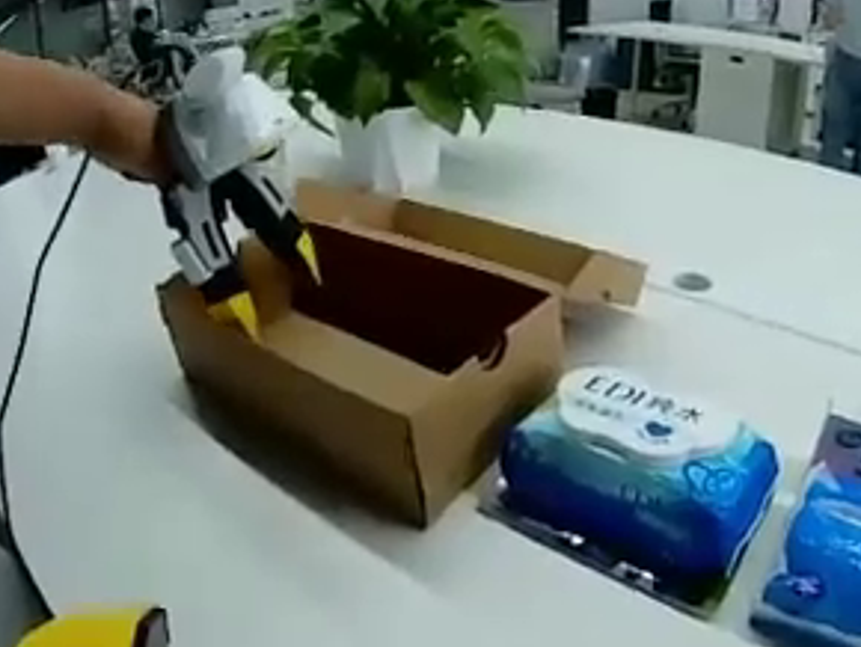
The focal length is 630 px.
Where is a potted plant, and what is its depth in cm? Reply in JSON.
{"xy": [429, 54], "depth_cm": 73.5}
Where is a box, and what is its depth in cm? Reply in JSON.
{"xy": [396, 366], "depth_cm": 50.0}
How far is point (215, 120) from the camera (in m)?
0.327
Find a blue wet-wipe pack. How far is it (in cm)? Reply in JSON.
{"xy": [633, 467], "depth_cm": 32.1}
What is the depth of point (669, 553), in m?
0.316
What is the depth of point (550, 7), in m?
3.773
